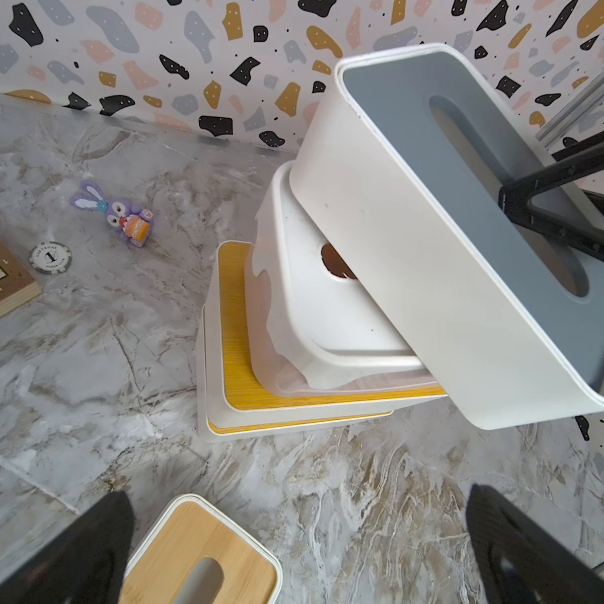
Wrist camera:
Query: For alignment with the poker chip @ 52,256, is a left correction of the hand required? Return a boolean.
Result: true
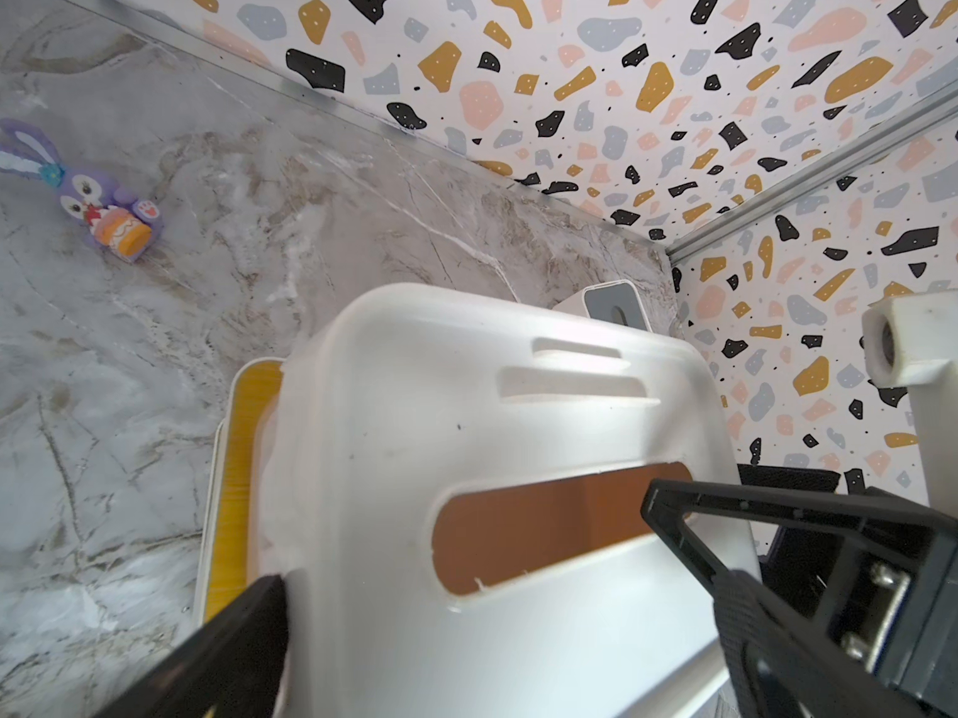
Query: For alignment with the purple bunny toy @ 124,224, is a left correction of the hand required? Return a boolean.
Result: true
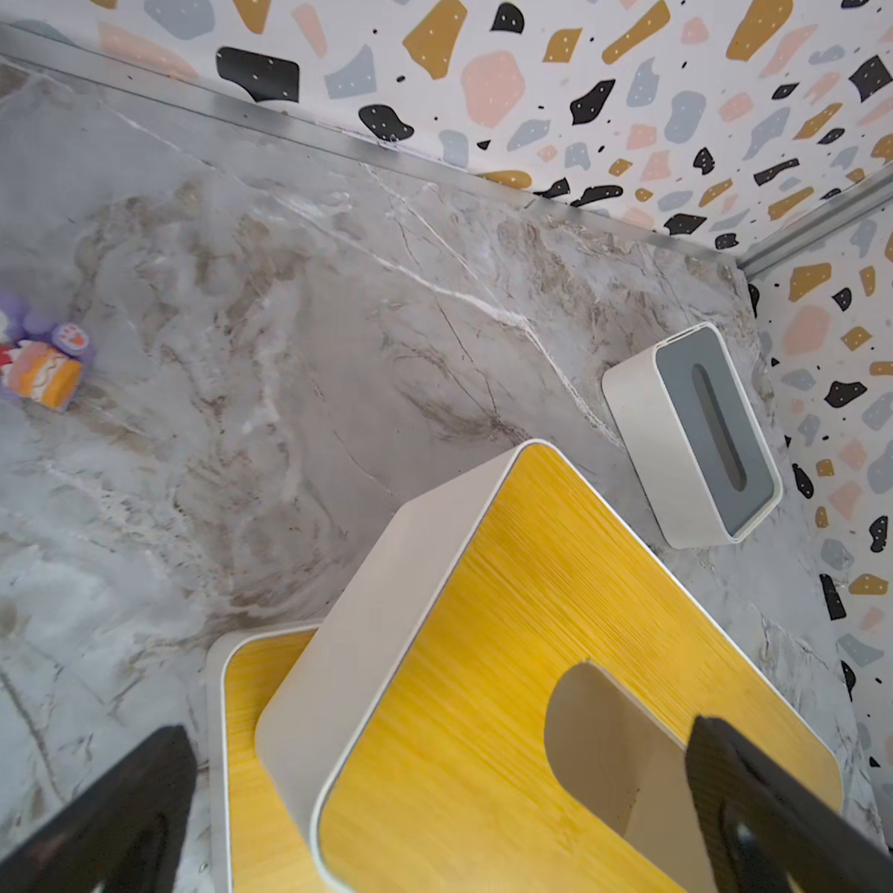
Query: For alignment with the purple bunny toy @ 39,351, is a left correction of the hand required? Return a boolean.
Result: true
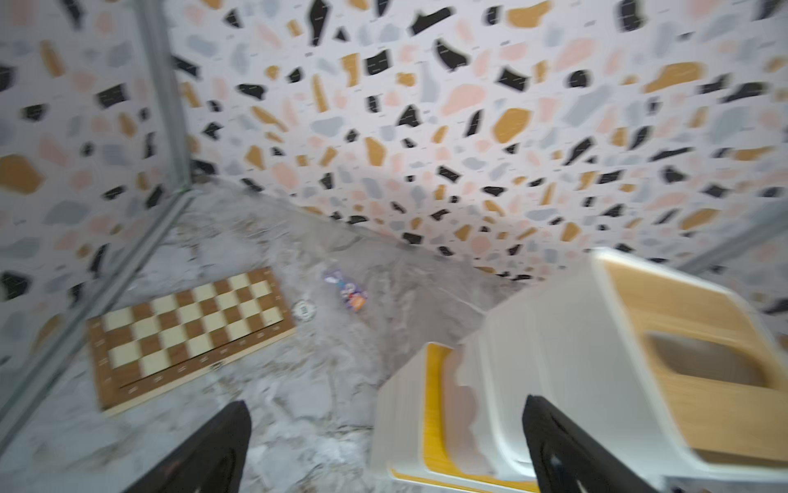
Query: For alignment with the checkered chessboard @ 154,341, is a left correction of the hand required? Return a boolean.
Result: true
